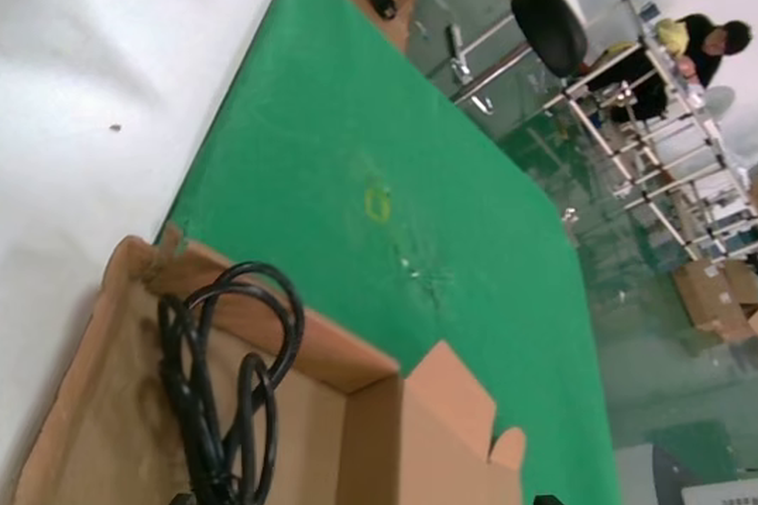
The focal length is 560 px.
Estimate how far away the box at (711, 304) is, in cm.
462.0
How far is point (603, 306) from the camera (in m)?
3.368
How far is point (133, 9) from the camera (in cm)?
43.8
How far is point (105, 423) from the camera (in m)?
0.288
